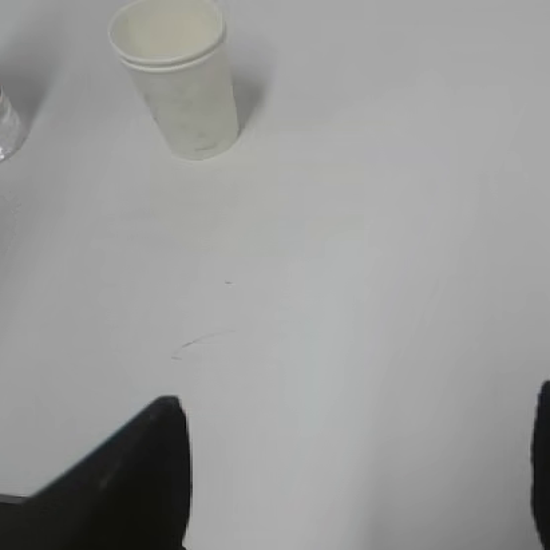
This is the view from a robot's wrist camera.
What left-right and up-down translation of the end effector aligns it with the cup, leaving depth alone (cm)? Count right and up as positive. [-12.3, 4.6]
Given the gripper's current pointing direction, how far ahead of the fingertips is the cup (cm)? 38.1
